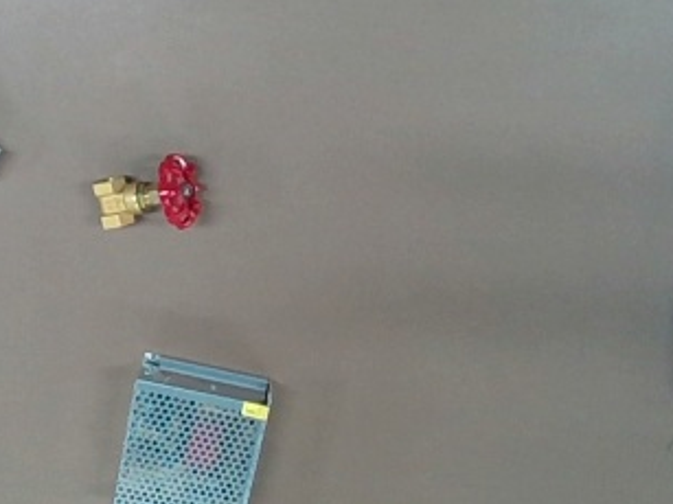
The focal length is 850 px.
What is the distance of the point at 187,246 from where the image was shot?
0.619m

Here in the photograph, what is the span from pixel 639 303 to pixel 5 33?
0.496 metres

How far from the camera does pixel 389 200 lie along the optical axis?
0.623 m

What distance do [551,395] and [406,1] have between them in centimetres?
31.0

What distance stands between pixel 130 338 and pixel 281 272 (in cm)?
12.6

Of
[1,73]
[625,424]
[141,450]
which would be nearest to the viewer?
[1,73]

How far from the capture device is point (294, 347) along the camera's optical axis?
2.113ft

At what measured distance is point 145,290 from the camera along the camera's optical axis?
2.049 feet

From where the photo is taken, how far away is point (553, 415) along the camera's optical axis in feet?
2.208

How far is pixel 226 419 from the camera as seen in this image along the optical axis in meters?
0.614

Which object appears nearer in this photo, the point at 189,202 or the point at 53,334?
the point at 189,202

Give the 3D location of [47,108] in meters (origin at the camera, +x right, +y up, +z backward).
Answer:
(-0.208, 0.103, -0.586)

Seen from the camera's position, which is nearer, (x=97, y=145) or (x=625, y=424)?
(x=97, y=145)

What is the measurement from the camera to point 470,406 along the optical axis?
26.22 inches

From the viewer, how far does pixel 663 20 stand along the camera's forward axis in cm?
60.8

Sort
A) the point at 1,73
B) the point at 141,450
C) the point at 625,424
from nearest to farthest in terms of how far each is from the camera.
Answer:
the point at 1,73 → the point at 141,450 → the point at 625,424

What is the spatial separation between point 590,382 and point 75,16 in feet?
1.515

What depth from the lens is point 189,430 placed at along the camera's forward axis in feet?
2.017

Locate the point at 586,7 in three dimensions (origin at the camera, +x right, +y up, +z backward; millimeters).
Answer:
(166, 166, -602)

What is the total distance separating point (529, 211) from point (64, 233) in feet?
1.106

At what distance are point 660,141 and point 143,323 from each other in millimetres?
391

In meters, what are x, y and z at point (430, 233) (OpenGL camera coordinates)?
(0.065, 0.014, -0.631)
